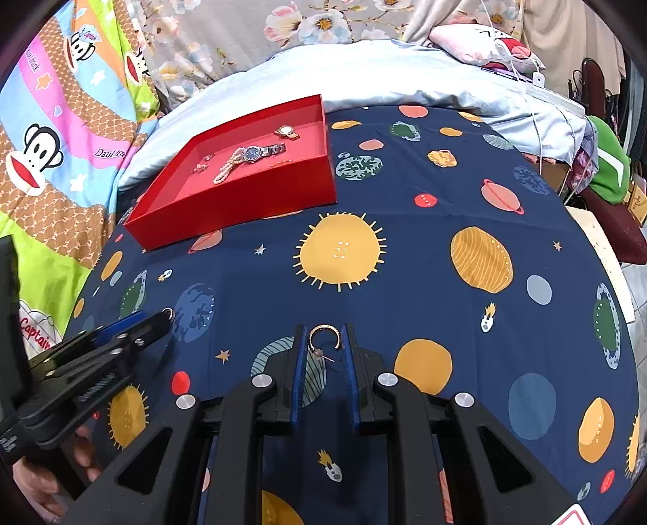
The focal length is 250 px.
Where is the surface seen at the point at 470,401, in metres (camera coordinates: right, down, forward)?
(0.047, 0.042, 0.063)

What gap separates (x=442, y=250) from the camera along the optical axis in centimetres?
16.8

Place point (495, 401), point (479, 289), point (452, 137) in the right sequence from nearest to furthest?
point (495, 401)
point (479, 289)
point (452, 137)

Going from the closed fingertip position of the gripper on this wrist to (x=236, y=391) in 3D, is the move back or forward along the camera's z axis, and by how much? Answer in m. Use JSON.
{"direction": "back", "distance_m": 0.059}

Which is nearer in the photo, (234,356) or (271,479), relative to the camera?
(271,479)

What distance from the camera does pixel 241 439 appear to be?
0.170 ft

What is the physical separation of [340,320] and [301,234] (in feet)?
0.276

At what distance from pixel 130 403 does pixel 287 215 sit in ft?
0.739

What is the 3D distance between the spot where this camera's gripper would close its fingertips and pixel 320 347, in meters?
0.022

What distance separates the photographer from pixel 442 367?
124 millimetres

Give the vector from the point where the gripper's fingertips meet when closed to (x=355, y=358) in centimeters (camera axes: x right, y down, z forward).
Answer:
(1.1, -0.2, -3.5)

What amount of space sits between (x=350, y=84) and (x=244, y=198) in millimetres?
373

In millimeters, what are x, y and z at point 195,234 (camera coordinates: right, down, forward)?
(-136, -40, 238)

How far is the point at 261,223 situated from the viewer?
0.739 feet

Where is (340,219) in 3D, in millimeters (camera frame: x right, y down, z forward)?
(13, -43, 205)

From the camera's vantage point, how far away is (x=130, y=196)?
0.442 metres

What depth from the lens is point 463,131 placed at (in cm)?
27.2

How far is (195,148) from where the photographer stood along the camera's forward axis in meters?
0.366

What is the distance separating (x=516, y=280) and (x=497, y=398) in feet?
0.277

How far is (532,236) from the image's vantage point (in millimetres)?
156

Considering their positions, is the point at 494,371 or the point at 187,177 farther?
the point at 187,177

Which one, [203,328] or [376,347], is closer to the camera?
[376,347]

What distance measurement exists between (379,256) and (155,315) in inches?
6.72

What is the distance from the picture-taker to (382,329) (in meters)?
0.146

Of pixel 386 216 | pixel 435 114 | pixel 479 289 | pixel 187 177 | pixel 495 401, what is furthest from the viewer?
pixel 187 177

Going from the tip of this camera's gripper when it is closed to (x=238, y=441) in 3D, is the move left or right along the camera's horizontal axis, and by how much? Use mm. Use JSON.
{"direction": "left", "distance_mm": 23}

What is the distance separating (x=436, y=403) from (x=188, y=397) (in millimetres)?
82
